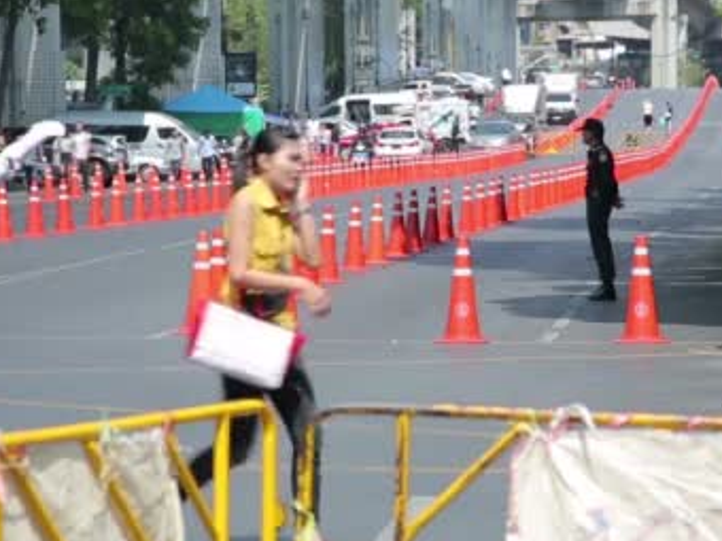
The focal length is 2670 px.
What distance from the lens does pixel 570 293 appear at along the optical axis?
90.4ft

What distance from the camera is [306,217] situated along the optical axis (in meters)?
10.3

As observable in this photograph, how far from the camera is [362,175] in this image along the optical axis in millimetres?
64446

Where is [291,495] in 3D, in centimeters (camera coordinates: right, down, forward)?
(-30, 97, 1153)

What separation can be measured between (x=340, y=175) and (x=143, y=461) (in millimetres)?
56185

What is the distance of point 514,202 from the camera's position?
48.4 m

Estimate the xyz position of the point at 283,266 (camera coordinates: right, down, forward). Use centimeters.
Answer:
(-30, -2, 1027)

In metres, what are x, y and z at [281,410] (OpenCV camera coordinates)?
(-0.30, 0.52, 9.89)

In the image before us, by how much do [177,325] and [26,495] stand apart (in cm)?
1708

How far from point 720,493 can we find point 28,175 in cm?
5428

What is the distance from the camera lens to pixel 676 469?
21.8 feet

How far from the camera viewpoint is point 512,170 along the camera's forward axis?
7985cm

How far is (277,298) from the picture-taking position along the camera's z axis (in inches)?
400

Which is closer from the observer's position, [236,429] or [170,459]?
[170,459]

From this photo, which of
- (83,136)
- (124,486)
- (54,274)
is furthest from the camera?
(83,136)

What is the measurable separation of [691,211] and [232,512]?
138ft

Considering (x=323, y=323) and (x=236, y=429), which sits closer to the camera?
(x=236, y=429)

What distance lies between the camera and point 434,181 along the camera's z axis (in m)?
70.2

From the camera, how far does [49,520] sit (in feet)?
20.5

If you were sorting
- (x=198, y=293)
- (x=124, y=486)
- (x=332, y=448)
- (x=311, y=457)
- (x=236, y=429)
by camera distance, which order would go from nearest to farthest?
(x=124, y=486)
(x=311, y=457)
(x=236, y=429)
(x=332, y=448)
(x=198, y=293)

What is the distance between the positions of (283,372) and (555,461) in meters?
2.53

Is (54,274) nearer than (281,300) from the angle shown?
No

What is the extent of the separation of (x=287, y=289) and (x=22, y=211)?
40.2 meters
